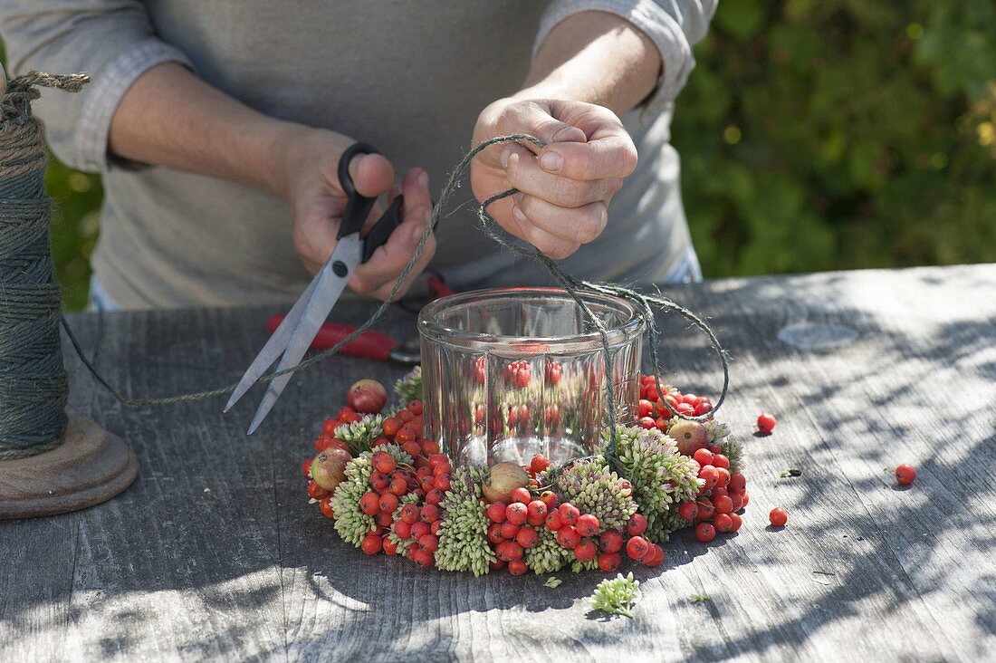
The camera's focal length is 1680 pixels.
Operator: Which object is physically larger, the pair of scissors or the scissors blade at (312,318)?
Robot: The pair of scissors.
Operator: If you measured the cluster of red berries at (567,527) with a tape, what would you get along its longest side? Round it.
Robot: Approx. 9 cm.
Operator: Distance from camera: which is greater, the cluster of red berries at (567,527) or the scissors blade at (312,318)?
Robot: The scissors blade.
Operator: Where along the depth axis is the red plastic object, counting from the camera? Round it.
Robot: Approx. 107 cm.
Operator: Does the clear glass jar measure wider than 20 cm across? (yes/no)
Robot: No.
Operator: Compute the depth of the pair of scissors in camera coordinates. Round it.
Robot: Approx. 95 cm.
